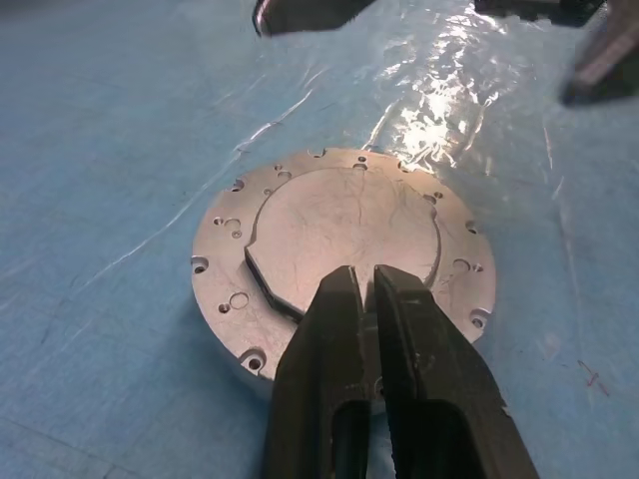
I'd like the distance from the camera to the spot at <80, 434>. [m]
approx. 0.114 meters

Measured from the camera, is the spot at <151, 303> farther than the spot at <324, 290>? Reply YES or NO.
YES

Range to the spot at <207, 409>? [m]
approx. 0.121 meters

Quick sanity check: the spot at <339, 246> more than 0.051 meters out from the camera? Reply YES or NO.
YES

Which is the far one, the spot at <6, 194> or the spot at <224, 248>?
the spot at <6, 194>

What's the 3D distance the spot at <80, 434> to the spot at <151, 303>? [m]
approx. 0.047 meters

